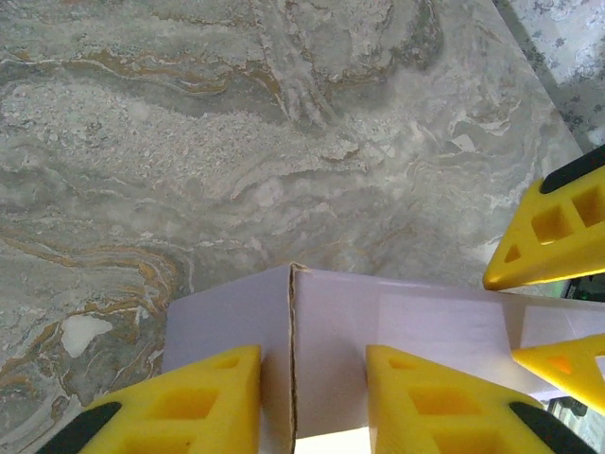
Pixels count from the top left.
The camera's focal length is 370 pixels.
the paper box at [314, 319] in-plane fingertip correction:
0.0 cm to the right, 1.4 cm up
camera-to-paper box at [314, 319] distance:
8.8 cm
